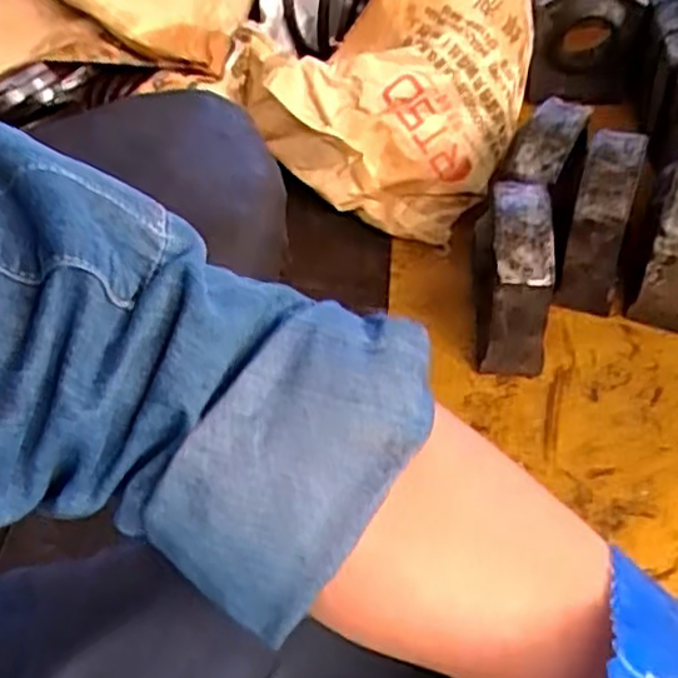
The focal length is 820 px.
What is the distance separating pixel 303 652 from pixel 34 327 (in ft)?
0.474

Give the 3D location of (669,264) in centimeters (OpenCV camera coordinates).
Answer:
(36.9, -8.3, 90.7)

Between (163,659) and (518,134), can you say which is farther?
(518,134)

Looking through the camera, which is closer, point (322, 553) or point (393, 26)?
point (322, 553)

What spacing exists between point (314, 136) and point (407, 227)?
18.8 cm

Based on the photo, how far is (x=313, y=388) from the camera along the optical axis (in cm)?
26.1

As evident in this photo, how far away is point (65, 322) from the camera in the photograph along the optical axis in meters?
0.243

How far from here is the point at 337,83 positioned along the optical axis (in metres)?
1.223

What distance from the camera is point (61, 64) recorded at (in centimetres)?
113.1

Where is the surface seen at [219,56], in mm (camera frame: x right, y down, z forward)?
(-180, -425, 1239)

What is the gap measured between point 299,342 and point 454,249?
0.926 metres

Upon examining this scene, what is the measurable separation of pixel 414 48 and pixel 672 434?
697 millimetres

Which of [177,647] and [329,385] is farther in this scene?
[177,647]

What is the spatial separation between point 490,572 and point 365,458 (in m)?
0.050

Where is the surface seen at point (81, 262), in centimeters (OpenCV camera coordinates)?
(-7.5, -2.2, 24.0)

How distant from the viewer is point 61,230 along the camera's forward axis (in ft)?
0.792

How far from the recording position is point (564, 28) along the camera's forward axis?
1.371 meters

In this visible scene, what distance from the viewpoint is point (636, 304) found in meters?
0.995

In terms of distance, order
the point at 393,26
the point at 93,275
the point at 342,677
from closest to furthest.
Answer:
the point at 93,275 → the point at 342,677 → the point at 393,26

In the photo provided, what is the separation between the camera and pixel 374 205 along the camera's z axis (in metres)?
1.231

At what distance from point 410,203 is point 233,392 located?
101.2 centimetres

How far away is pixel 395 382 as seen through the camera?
0.263 metres

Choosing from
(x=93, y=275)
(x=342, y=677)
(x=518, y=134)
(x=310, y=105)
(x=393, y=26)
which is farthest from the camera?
(x=393, y=26)
